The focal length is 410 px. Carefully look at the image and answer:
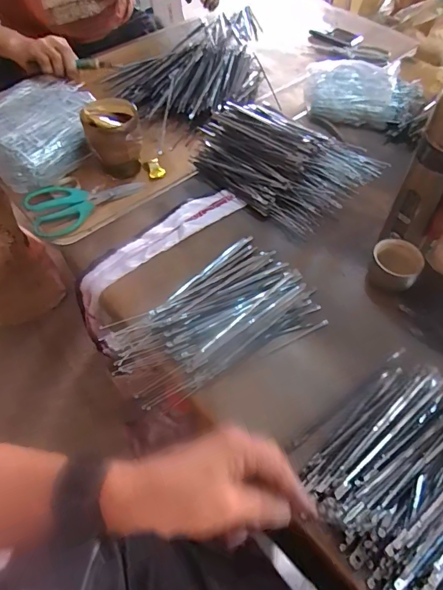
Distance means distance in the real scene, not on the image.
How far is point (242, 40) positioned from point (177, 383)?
0.882m

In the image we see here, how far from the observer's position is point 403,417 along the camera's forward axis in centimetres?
44.2

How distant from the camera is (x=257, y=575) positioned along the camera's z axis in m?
0.374

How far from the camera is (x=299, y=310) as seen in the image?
0.544m

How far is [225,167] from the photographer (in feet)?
2.247

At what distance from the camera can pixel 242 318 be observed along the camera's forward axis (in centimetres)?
53.4

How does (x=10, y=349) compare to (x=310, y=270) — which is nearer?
(x=310, y=270)

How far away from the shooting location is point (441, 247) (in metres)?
0.549

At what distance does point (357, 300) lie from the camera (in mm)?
564

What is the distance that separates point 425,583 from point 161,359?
333 millimetres

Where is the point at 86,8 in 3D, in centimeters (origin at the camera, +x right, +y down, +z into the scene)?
(-34.7, -74.1, 104.4)

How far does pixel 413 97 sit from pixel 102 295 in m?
0.681

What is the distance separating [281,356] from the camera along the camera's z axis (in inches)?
20.32

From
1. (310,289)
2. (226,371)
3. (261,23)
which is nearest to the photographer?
(226,371)

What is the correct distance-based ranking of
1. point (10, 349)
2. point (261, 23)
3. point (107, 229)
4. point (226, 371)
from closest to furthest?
point (226, 371), point (107, 229), point (261, 23), point (10, 349)

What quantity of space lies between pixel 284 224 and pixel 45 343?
3.183ft

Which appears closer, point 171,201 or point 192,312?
point 192,312

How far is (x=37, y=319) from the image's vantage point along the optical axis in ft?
4.303

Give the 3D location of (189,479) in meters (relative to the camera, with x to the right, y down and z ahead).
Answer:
(-0.022, 0.126, 0.292)

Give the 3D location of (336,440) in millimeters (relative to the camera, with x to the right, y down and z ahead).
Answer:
(123, 154, 445)

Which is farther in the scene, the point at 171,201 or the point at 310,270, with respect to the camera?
the point at 171,201

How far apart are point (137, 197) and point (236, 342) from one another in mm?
326

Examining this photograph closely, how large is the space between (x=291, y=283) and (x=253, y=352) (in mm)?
114
